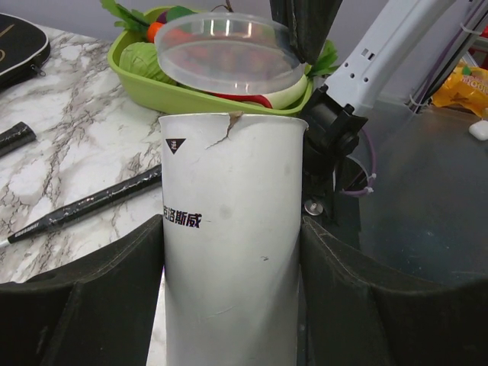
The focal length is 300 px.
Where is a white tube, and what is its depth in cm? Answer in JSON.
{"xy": [232, 186], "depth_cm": 10.7}
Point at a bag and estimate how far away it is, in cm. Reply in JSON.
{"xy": [24, 43], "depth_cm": 56.0}
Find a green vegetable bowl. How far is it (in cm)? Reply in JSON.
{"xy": [166, 98], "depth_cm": 50.1}
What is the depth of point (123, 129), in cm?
50.8
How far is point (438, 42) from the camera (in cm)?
60.5
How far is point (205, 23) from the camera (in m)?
0.101
